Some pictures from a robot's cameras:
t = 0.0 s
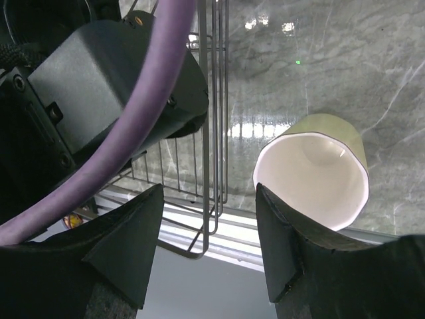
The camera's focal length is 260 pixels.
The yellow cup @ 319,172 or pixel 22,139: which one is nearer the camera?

pixel 22,139

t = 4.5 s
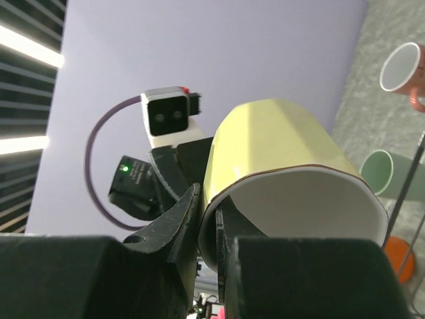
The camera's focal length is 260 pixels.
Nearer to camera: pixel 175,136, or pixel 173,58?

pixel 175,136

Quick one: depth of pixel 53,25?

approximately 226.5 centimeters

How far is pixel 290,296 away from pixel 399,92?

approximately 52.6 centimeters

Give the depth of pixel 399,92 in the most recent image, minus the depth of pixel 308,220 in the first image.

34.8 centimeters

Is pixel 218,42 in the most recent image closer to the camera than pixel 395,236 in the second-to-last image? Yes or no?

no

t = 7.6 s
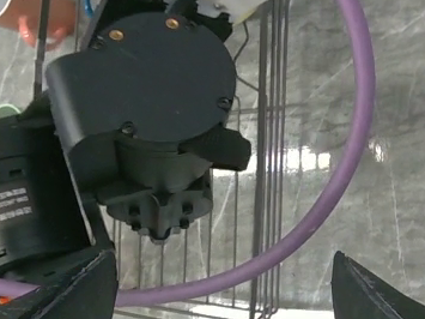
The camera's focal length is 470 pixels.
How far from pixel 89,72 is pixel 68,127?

approximately 2.2 centimeters

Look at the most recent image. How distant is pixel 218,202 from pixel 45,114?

approximately 28.1 centimeters

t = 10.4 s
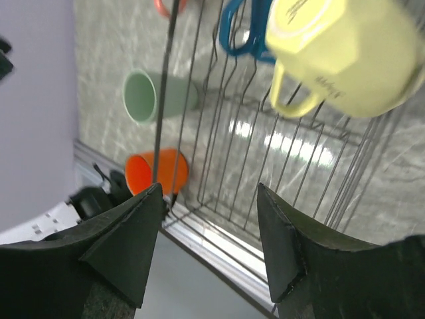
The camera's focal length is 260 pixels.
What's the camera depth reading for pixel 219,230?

approximately 48.6 centimeters

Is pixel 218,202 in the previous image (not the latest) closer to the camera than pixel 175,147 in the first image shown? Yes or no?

no

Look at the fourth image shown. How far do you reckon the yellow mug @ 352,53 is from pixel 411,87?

approximately 7.3 centimeters

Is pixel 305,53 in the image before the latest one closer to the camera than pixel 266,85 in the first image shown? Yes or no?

no

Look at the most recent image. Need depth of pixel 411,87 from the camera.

approximately 19.2 centimeters

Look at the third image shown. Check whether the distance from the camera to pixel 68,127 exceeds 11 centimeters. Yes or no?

yes

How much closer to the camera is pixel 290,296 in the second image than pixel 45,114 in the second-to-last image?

20.9 centimeters

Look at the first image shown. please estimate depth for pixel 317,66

approximately 26.6 centimeters

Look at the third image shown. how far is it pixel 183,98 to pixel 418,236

approximately 29.4 centimeters

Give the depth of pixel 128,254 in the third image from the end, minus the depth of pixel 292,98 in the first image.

-25.2 centimeters

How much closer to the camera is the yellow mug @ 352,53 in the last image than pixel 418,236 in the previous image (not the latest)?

22.8 centimeters

